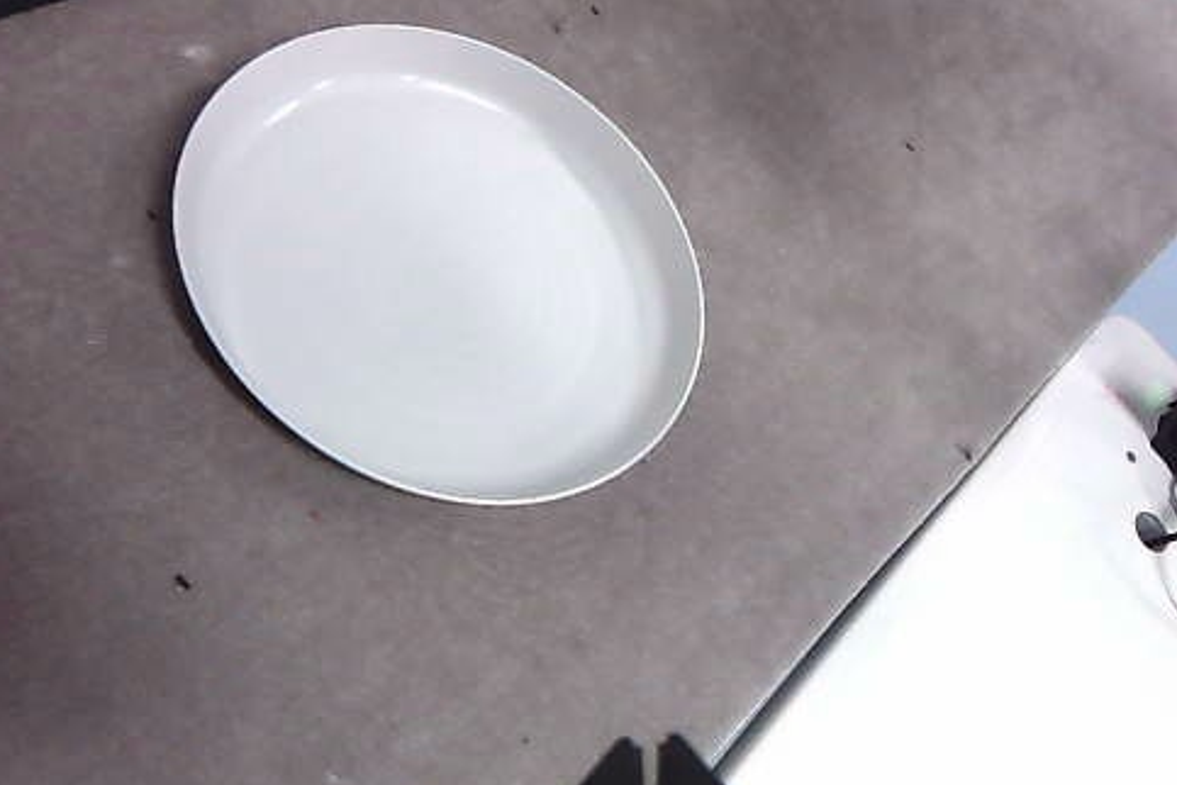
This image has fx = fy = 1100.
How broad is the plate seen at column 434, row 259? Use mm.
186 mm.

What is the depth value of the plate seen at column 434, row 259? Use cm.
39.5 cm.

